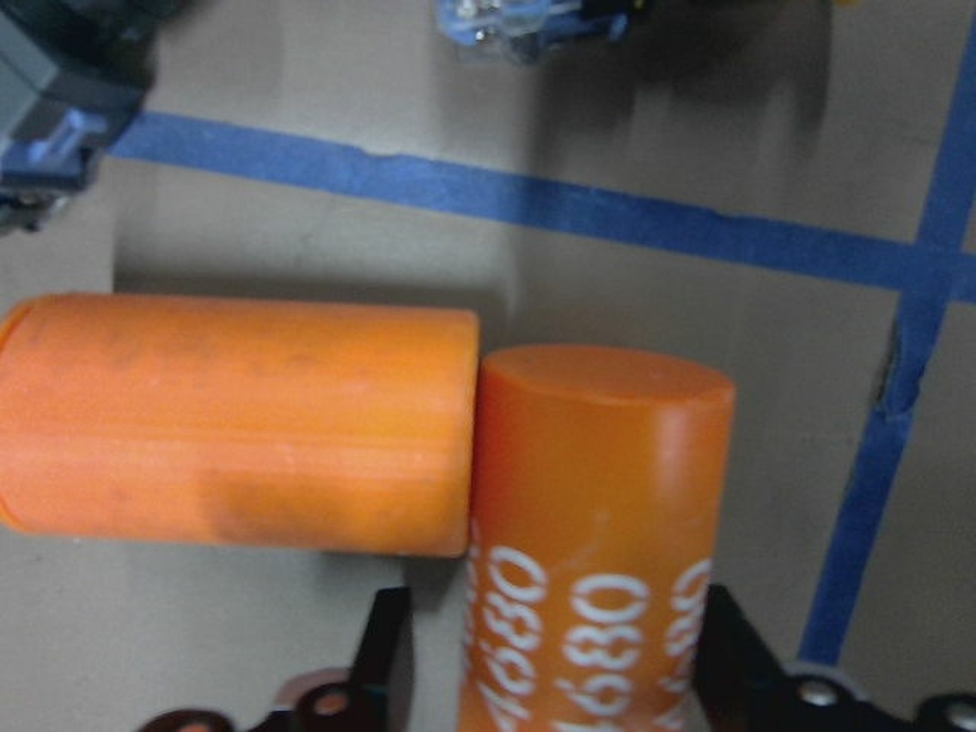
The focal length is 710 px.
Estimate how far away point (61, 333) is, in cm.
11.6
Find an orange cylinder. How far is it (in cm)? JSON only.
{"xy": [601, 443], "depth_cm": 10.6}
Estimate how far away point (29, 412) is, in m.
0.11
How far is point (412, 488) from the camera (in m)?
0.12
